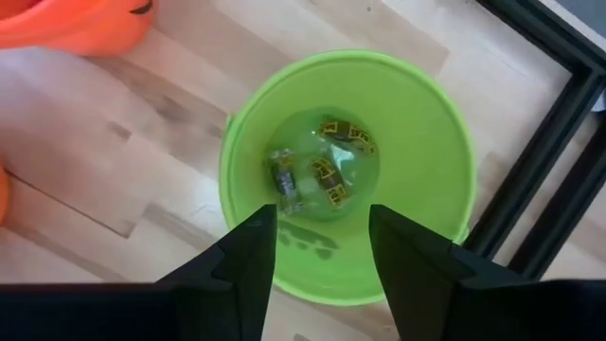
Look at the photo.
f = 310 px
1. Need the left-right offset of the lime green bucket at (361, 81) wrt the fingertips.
2.6 cm right
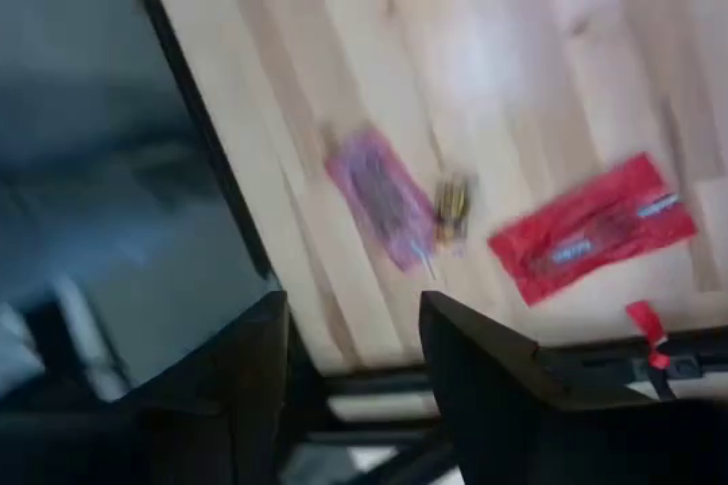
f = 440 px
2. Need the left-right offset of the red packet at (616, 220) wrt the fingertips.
17.6 cm right
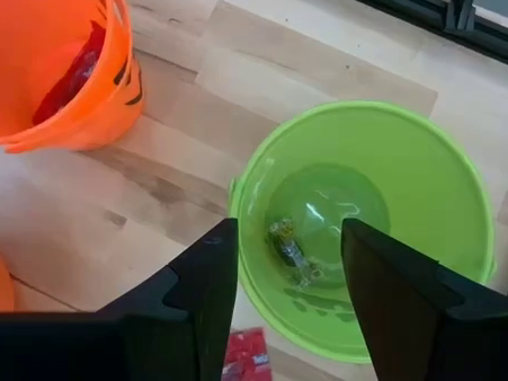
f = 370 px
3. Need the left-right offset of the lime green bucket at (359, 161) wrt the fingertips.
6.2 cm right
